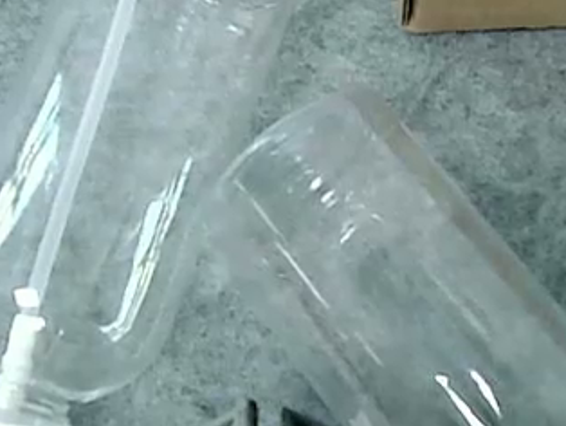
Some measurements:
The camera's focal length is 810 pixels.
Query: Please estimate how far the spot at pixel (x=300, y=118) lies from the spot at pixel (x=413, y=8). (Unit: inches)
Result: Roughly 1.4 in in a straight line.
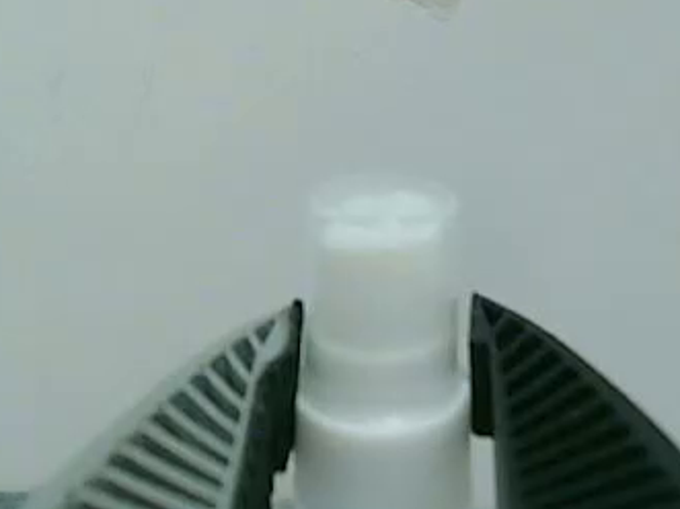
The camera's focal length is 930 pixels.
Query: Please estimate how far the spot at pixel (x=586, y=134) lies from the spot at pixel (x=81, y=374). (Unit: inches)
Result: Roughly 14.4 in in a straight line.
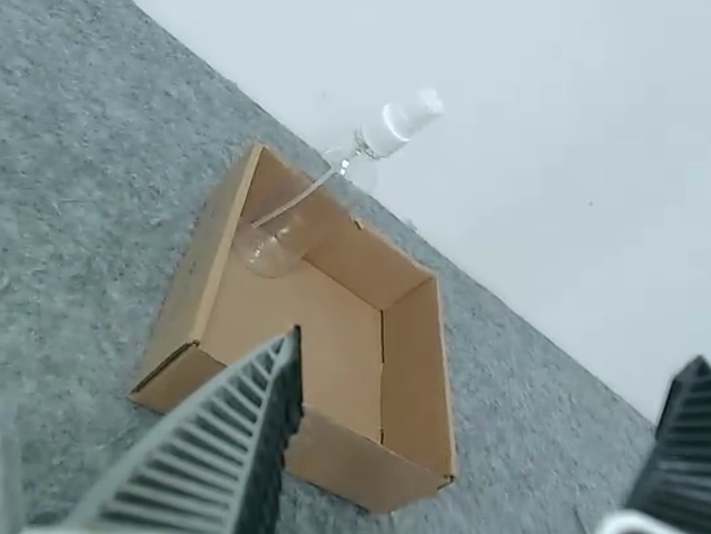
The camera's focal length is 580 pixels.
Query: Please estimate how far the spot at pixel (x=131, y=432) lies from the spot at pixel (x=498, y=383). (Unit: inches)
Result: Roughly 13.4 in in a straight line.
